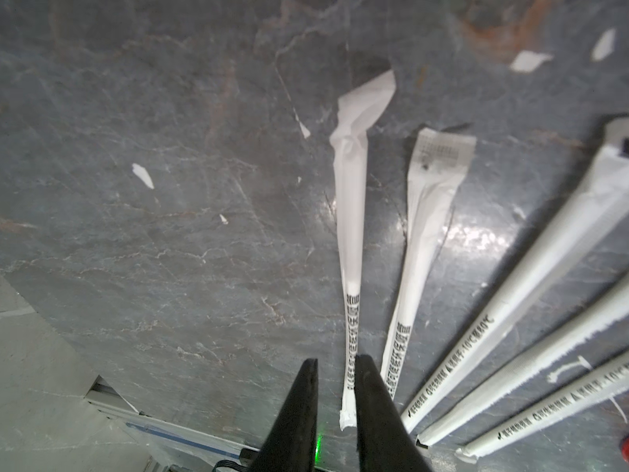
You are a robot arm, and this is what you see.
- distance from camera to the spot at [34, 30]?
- Roughly 8.4 centimeters
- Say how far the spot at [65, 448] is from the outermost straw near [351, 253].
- Roughly 50.6 centimeters
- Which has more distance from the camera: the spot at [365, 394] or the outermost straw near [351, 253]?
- The outermost straw near [351, 253]
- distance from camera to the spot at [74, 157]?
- Roughly 11.3 centimeters
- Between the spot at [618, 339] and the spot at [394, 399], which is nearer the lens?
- The spot at [618, 339]
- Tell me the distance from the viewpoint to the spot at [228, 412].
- Roughly 28.6 centimeters
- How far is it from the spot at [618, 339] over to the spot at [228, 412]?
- Roughly 30.9 centimeters
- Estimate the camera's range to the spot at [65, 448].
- Roughly 38.4 centimeters
